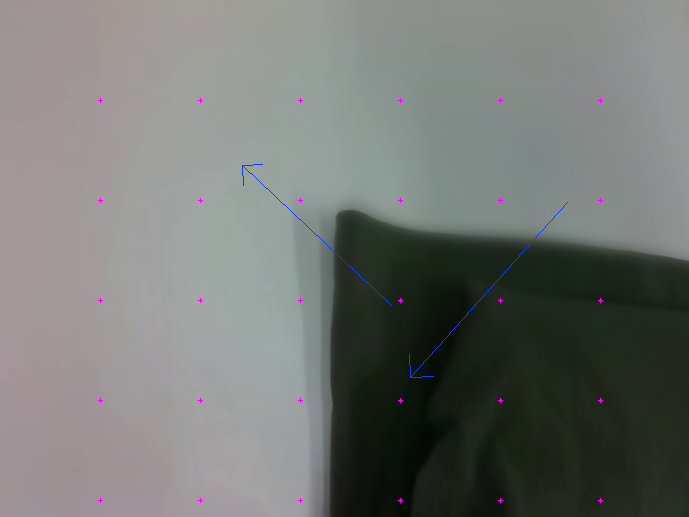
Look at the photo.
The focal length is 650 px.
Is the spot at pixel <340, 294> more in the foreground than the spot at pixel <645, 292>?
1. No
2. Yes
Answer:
2
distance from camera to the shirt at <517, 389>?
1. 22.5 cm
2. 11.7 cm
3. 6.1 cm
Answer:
1
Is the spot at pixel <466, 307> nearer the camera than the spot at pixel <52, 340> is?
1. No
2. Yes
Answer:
1
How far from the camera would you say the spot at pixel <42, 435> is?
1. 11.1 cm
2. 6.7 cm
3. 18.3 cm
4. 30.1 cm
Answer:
3
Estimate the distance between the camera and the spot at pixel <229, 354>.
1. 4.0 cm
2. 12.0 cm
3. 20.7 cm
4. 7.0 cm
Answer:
3
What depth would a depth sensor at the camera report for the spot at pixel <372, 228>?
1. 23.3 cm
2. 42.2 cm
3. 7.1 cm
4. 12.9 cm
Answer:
1
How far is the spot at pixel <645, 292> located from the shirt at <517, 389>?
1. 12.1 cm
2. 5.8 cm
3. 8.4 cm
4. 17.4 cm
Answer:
3
